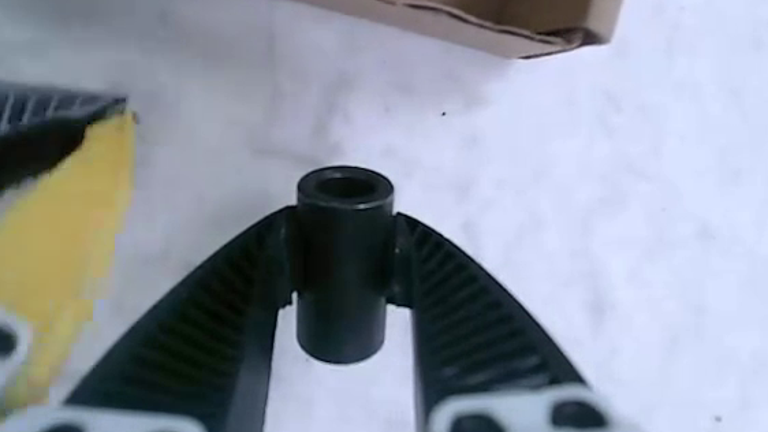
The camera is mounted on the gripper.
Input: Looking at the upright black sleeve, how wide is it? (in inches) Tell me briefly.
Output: 0.8 inches
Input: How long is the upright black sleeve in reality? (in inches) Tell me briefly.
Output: Approximately 1.6 inches.
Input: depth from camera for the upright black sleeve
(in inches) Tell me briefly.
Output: Close to 4.9 inches.
